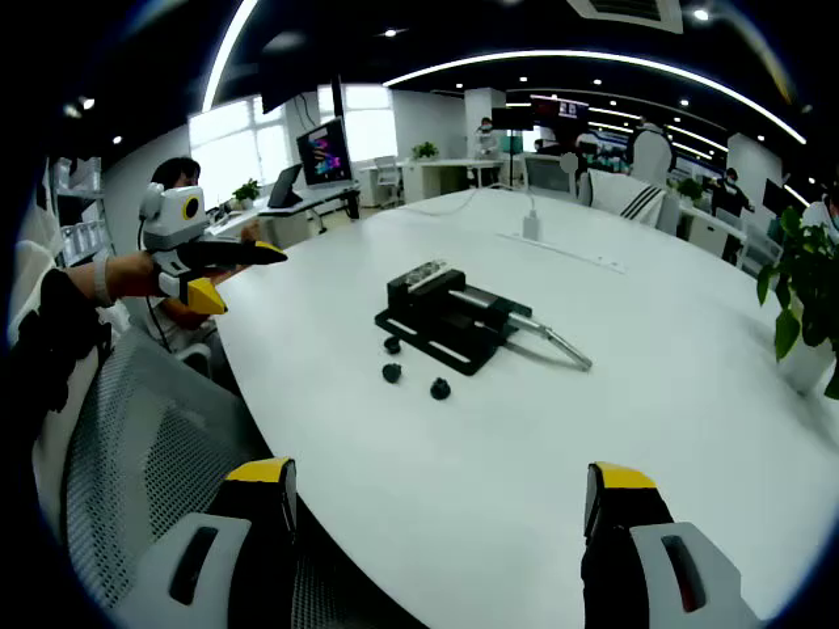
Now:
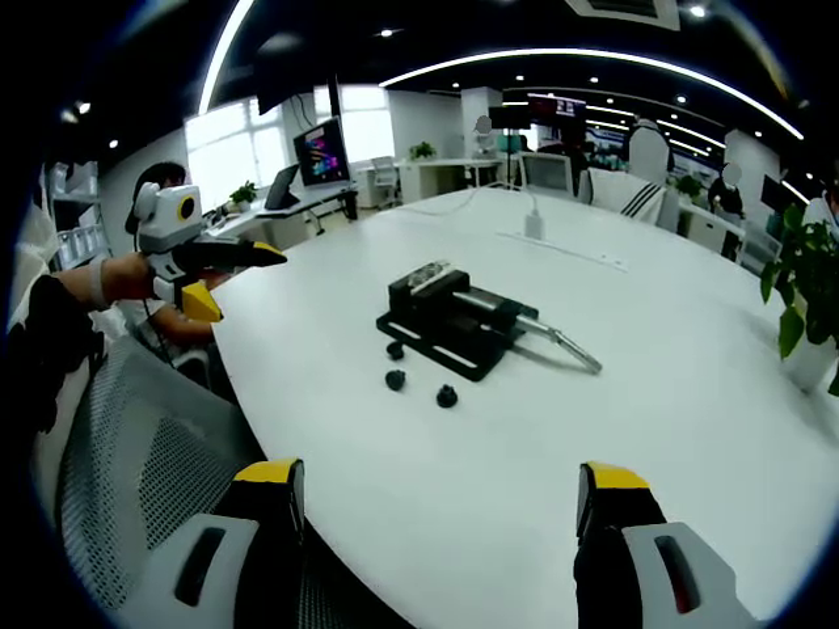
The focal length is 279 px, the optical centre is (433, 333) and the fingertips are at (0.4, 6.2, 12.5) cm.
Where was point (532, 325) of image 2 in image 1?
[524, 322]
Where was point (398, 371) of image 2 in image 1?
[394, 365]
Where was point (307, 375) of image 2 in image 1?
[307, 369]
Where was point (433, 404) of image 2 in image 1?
[428, 397]
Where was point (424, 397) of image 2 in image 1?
[419, 391]
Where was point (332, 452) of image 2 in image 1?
[329, 444]
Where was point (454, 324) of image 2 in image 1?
[448, 321]
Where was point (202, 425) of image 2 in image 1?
[205, 414]
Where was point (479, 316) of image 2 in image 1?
[472, 313]
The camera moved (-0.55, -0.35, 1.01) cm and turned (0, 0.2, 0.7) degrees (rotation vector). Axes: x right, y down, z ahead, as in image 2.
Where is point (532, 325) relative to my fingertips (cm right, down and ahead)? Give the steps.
Same point in image 1: (524, 322)
Lens distortion: small
Corrected for the turn = (524, 322) rotated by (0, -0.2, -0.7) degrees = (523, 321)
Shift in x = 523 - 532 = -9 px, too small to triangulate
Depth ~ 25.4 cm
Right of the camera ~ 9.5 cm
Down from the camera ~ -0.7 cm
Offset = (right, down, depth) - fingertips = (9.5, -0.7, 25.4) - (0.4, 6.2, 12.5) = (9.1, -6.9, 12.9) cm
If I closed now, would that point be between the fingertips? no
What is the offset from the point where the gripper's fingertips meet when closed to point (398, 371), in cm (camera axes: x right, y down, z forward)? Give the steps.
Same point in image 1: (394, 365)
Lens distortion: small
Corrected for the turn = (394, 365) rotated by (0, -0.2, -0.7) degrees = (393, 365)
Shift in y = 365 - 371 = -6 px, too small to triangulate
Depth ~ 25.4 cm
Right of the camera ~ -3.3 cm
Down from the camera ~ 3.6 cm
Offset = (right, down, depth) - fingertips = (-3.3, 3.6, 25.4) - (0.4, 6.2, 12.5) = (-3.7, -2.6, 12.9) cm
If I closed now, would that point be between the fingertips? no
